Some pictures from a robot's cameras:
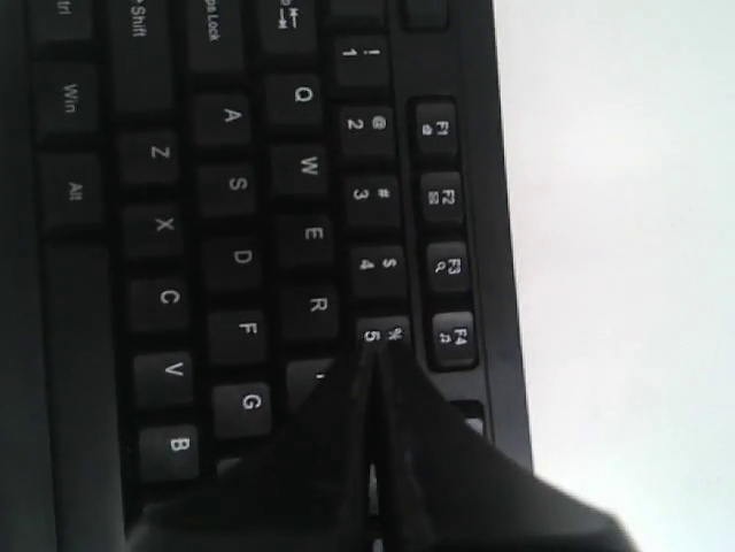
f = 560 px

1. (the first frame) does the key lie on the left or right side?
left
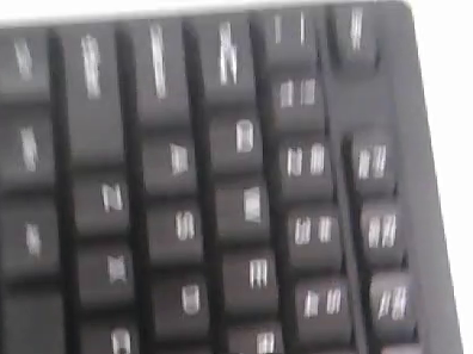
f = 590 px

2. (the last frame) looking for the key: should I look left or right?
left
